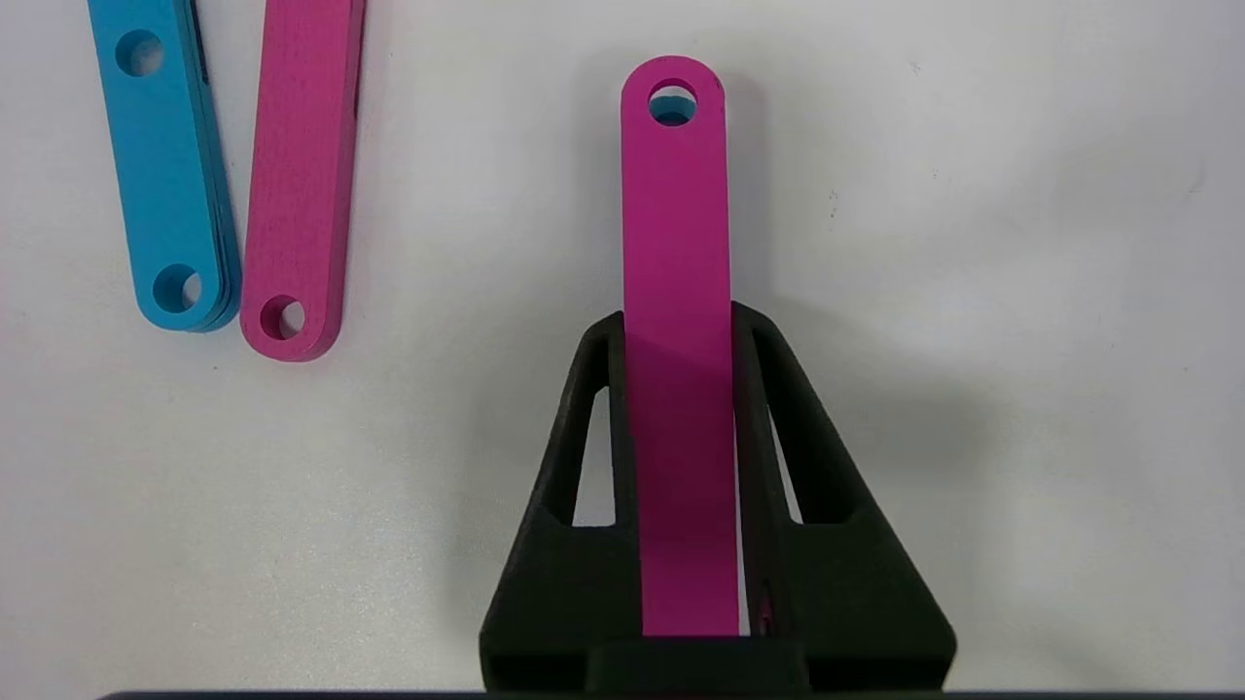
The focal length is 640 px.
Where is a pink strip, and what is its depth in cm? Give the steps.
Pixel: (676, 231)
Endpoints: (625, 347), (731, 345)
Size in the image = sqrt((731 - 625)^2 + (347 - 345)^2) = 106 px
True size ≈ 1.9 cm
Distance = focal length * true size / size in the image = 640 * 1.9 / 106 = 11.5 cm
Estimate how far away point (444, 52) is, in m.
0.136
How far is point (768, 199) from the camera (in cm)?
13.1
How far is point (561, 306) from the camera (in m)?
0.131
